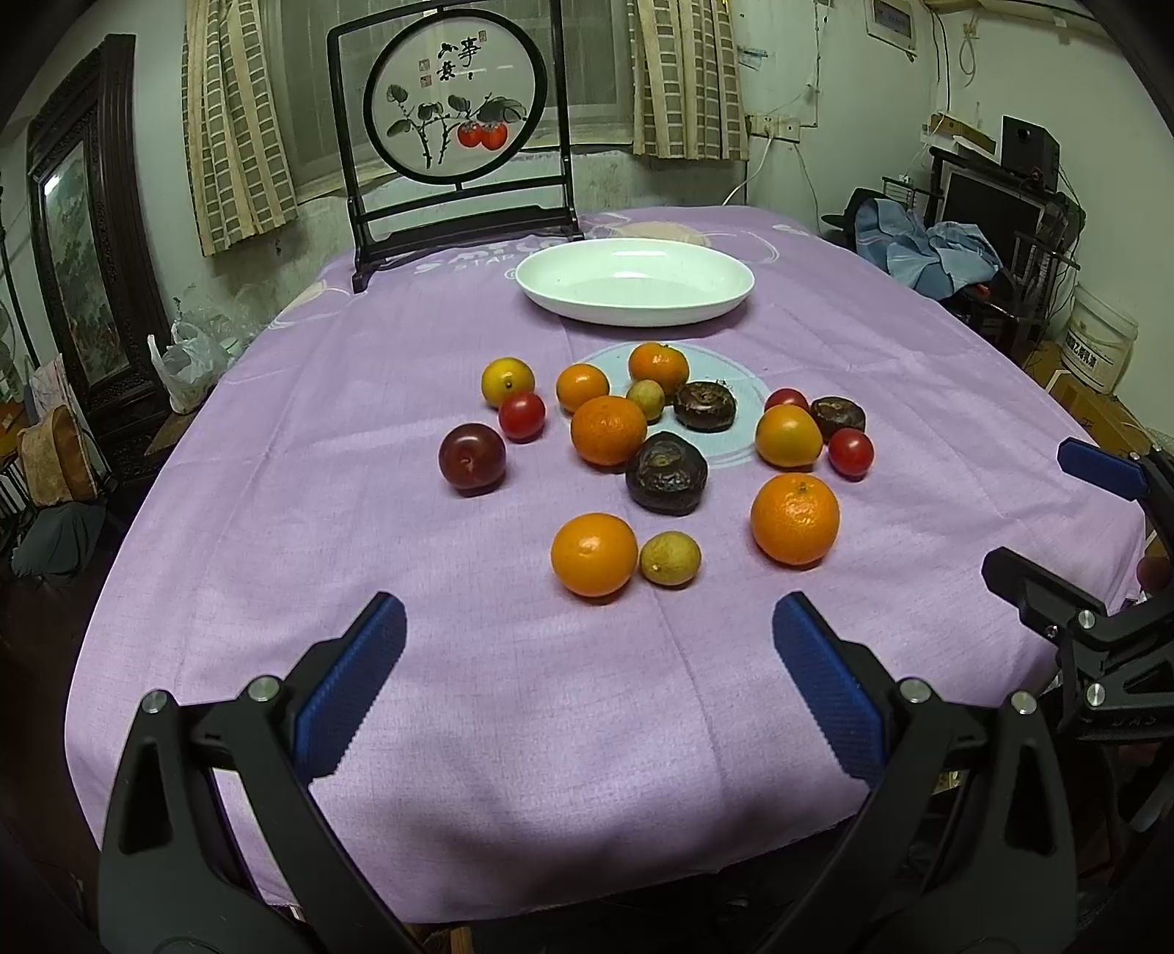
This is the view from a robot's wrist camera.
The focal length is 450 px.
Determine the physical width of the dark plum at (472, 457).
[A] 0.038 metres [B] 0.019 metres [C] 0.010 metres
A
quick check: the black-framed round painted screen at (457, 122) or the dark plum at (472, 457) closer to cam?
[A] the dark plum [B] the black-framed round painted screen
A
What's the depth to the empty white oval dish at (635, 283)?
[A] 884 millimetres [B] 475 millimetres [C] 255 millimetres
B
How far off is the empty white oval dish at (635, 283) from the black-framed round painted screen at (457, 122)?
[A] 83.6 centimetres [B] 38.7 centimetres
B
